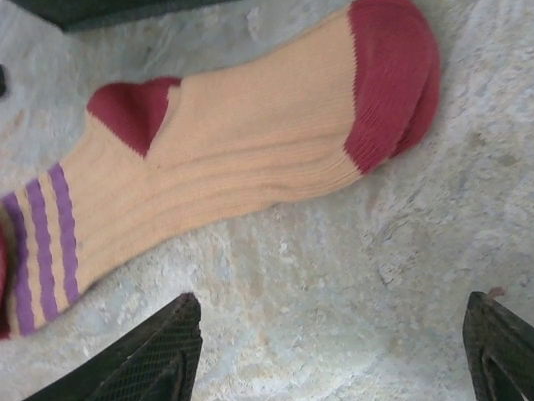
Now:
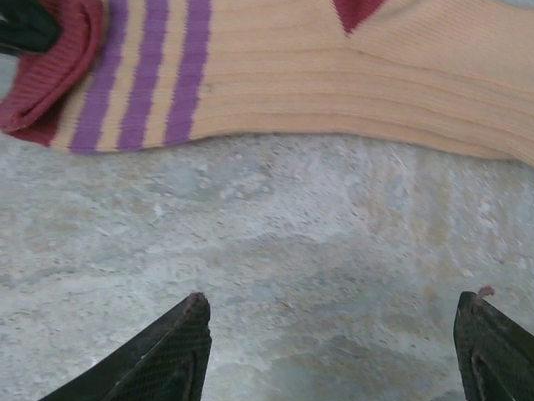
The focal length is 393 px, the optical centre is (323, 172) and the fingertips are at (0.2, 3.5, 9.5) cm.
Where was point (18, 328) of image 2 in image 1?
out of view
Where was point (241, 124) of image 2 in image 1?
[105, 266]
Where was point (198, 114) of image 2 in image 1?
[78, 272]
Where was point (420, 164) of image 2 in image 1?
[232, 232]
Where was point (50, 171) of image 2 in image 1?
[20, 352]
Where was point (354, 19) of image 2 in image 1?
[147, 140]
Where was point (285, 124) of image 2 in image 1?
[130, 251]
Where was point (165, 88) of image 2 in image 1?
[57, 260]
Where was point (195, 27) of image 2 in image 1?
[61, 201]
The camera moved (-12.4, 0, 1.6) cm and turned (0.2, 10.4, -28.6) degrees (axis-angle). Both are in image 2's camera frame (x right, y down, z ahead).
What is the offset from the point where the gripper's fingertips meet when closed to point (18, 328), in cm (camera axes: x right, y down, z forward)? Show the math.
Same point in image 1: out of view, so can't triangulate
Estimated depth ≈ 15.1 cm
Right of the camera ≈ -11.9 cm
Down from the camera ≈ 6.1 cm
Offset = (right, down, depth) - fingertips = (-11.9, 6.1, 15.1) - (0.2, 3.5, 9.5) = (-12.1, 2.6, 5.6) cm
Between the fingers? no
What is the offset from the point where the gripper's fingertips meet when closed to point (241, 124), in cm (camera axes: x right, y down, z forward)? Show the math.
Same point in image 1: (105, 266)
Lens distortion: small
With the camera's turn undone = (105, 266) rotated by (-0.2, -10.4, 28.6) degrees = (-20, 129)
Parallax in x = -20 - 241 = -261 px
Pixels from centre = -20 - 323 = -343 px
Depth = (focal length × move right - pixels from centre × move ahead) / parallax = (393 × (-12.4) - (-343) × 1.6) / (-261) = (-4873.2 - (-548.8)) / (-261) = -4324.4 / (-261) = 16.6 cm
Right of the camera = (x - centre x) × depth / focal length = (241 - 323) × 16.6 / 393 = -3.5 cm
Down from the camera = (y - centre y) × depth / focal length = (124 - 172) × 16.6 / 393 = -2.0 cm
Offset = (right, down, depth) - fingertips = (-3.5, -2.0, 16.6) - (0.2, 3.5, 9.5) = (-3.7, -5.5, 7.1) cm
Between the fingers? no
